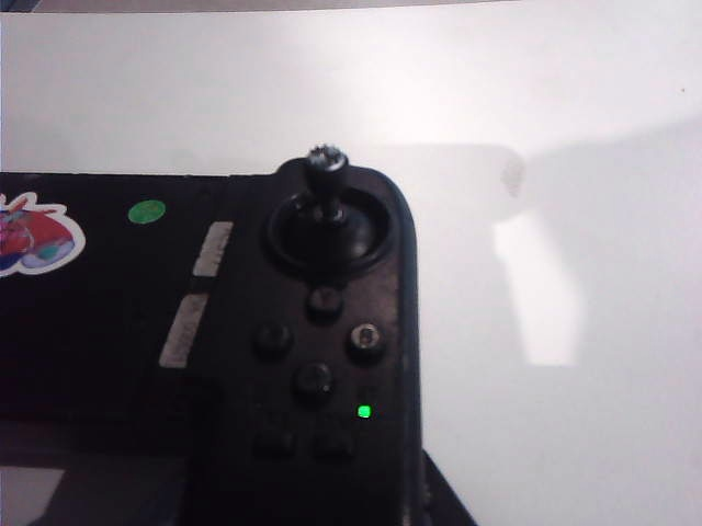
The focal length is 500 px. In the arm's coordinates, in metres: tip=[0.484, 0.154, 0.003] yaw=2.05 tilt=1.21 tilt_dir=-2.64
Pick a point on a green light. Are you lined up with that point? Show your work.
Green light: pixel (362, 412)
Going straight down, the gripper lands at: (310, 455)
Error right in the image ≈ 0.011 m
Error up in the image ≈ 0.003 m
Image right, in the arm's axes = (cos(yaw), sin(yaw)) = (cos(2.05), sin(2.05)) = (-0.461, 0.887)
Image up, in the arm's axes = (-sin(yaw), cos(yaw)) = (-0.887, -0.461)
Move = error right · image right + error up · image up = 0.011 · (-0.461, 0.887) + 0.003 · (-0.887, -0.461) = (-0.008, 0.008) m
Goal = tip + move = (0.484, 0.154) + (-0.008, 0.008) = (0.476, 0.162) m
Length of the move = √((-0.008)² + 0.008²) = 0.011 m
Lined up (within 0.02 m)? 0.011 < 0.02, so yes
